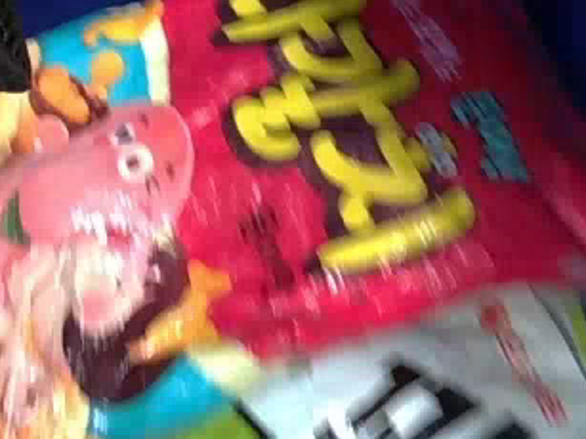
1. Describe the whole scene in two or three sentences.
A shiny pinkish-red package with large yellow Korean lettering fills most of the blurry view, with a pink cartoon character printed on its left side. Below it is a white or silver surface with bold black markings and some red writing. The corners of the background are dark blue.
2. What's the depth to the pink octopus at (329, 147)? Roughly is fine.
Approximately 21 cm.
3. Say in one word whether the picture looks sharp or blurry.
Blurry
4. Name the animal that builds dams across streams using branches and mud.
The beaver
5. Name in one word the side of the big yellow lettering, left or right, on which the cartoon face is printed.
Left
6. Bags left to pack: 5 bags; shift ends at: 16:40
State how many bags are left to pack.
5 bags
